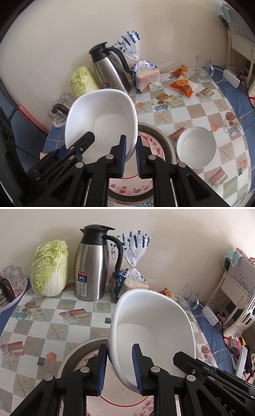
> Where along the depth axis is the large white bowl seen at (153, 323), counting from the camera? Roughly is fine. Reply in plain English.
The estimated depth of the large white bowl seen at (153, 323) from the camera is 16 centimeters.
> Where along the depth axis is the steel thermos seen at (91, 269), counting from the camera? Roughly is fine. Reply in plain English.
The estimated depth of the steel thermos seen at (91, 269) from the camera is 35 centimeters.
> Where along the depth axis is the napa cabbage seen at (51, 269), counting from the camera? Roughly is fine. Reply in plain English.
The estimated depth of the napa cabbage seen at (51, 269) from the camera is 29 centimeters.
